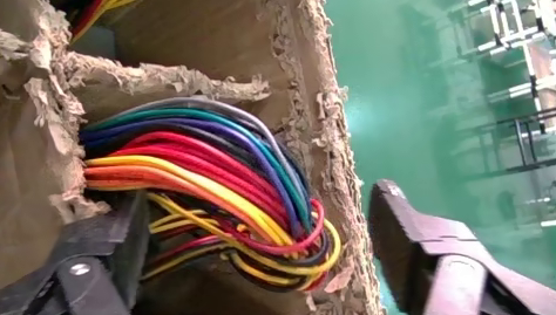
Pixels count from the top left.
Q1. What is the distance between the camera and the spot at [208, 69] (m)? No need to be exact. Answer in JSON.
A1. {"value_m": 0.2}

Q2. What is the distance between the camera and the spot at [496, 62] (m)? No need to be exact. Answer in JSON.
A2. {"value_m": 3.6}

Q3. What is the distance between the camera and the spot at [361, 129] (m)? No need to be exact. Answer in JSON.
A3. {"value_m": 2.2}

Q4. What is the distance between the camera and the spot at [459, 50] (m)? No need to be exact. Answer in JSON.
A4. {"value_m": 3.1}

Q5. What is the distance between the camera and the spot at [546, 275] (m)? No need to be exact. Answer in JSON.
A5. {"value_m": 3.5}

Q6. What is the distance between the camera and the spot at [330, 156] (m)? No need to be exact. Answer in JSON.
A6. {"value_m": 0.2}

Q7. Tell me if the spot at [361, 226] is beyond 0.3m from the camera. Answer in JSON.
A7. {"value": false}

